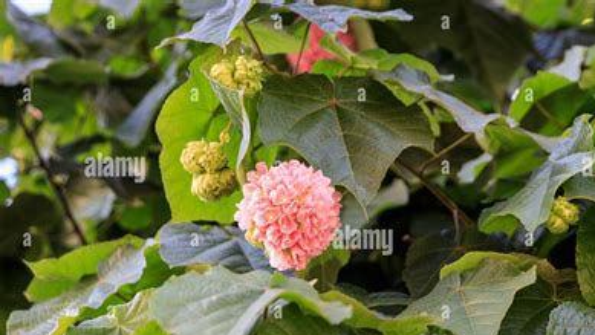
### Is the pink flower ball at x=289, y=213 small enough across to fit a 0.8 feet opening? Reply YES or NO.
YES.

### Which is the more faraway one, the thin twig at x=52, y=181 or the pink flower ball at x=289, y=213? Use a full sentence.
Of the thin twig at x=52, y=181 and the pink flower ball at x=289, y=213, the camera is farther from the thin twig.

